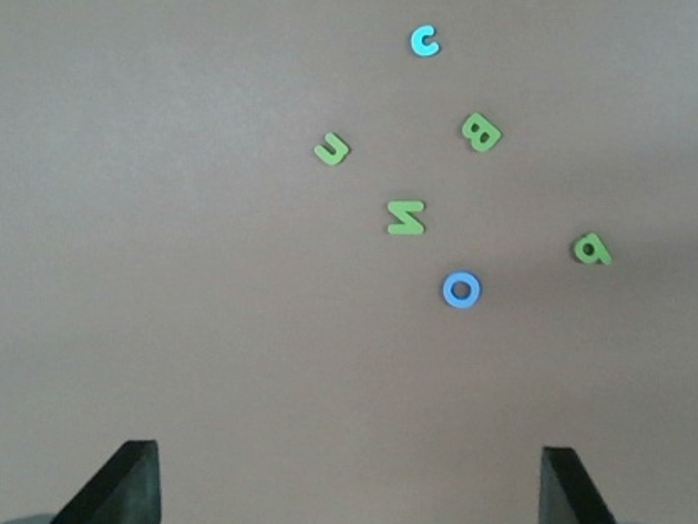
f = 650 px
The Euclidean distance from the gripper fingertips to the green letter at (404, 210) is 433 millimetres.
